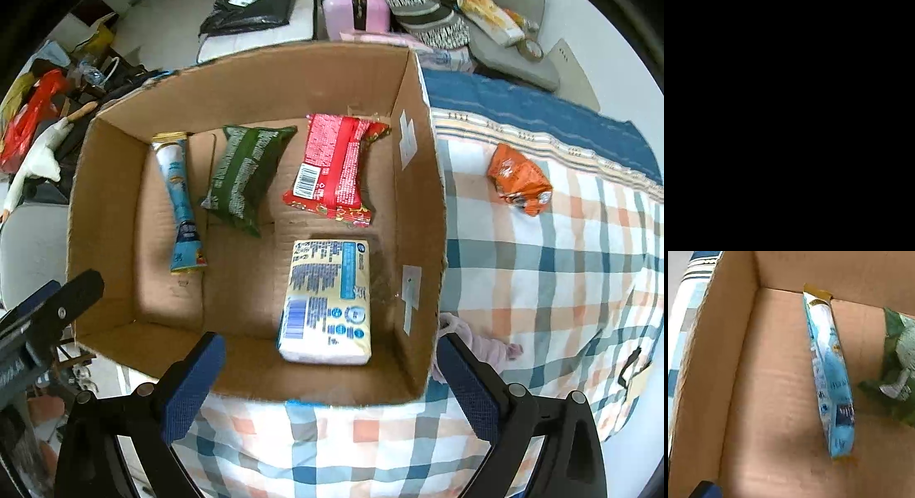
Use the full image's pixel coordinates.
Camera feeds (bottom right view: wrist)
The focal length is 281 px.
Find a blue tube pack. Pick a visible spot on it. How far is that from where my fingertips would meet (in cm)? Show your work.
Where the fingertips would meet: at (827, 475), depth ~ 13.1 cm
Blue tube pack: at (829, 375), depth ~ 25.1 cm
Ahead = object depth - fingertip depth = 25.1 - 13.1 = 12.0 cm
Right of the fingertips ~ 0.2 cm
Down from the fingertips ~ -5.9 cm
Total distance = sqrt(ahead**2 + right**2 + down**2) = sqrt(12.0**2 + 0.2**2 + (-5.9)**2) = 13.4 cm
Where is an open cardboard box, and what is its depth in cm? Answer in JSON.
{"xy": [743, 284], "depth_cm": 23.2}
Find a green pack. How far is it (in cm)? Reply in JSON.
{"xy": [905, 370], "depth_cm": 24.3}
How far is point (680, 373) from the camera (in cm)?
15.9
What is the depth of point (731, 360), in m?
0.24
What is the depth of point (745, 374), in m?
0.27
